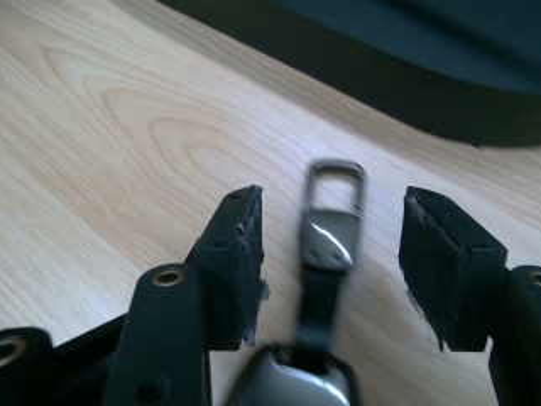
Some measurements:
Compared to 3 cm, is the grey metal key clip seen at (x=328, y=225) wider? no
